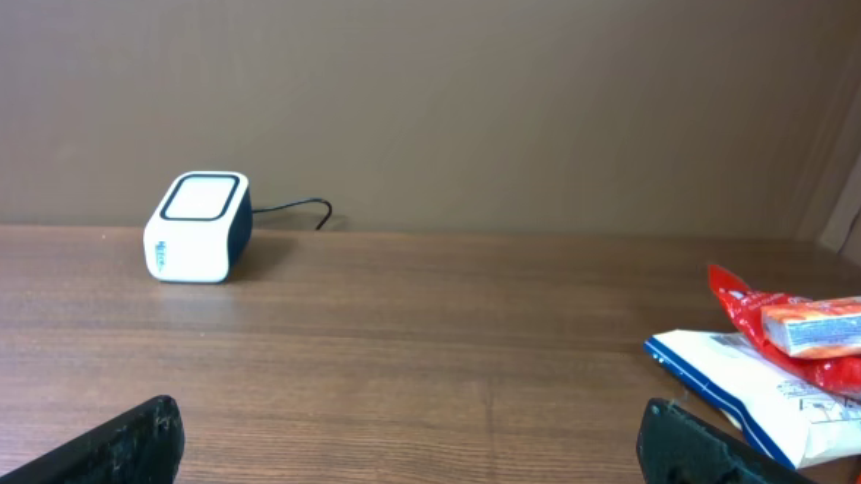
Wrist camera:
the red packet near x=848, y=376 separation from fingertips - 33.5 cm
